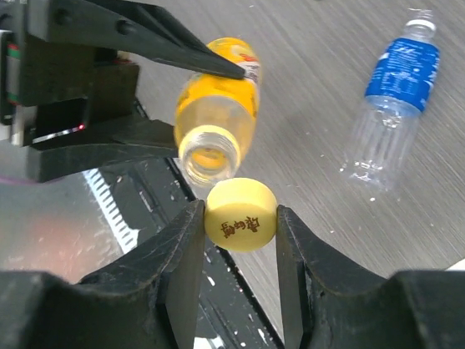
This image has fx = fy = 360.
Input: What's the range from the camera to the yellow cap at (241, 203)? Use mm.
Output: The camera is 132 millimetres from the yellow cap at (241, 203).
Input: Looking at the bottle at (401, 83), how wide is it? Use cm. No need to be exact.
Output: roughly 6 centimetres
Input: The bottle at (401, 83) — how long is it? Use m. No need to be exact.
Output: Approximately 0.21 metres.
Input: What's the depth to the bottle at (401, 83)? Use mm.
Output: Around 382 millimetres.
